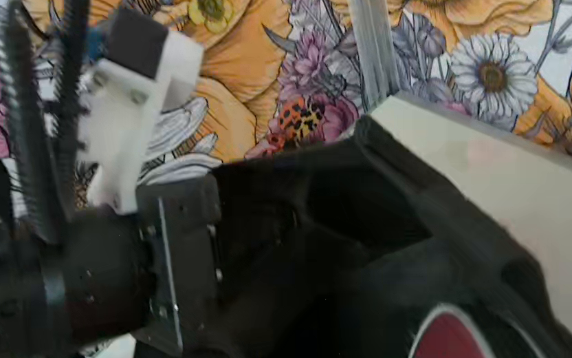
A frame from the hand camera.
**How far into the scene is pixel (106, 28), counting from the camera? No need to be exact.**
0.21 metres

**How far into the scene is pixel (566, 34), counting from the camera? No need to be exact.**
0.47 metres

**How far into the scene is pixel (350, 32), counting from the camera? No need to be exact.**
0.66 metres

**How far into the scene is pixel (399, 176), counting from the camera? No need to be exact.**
0.18 metres

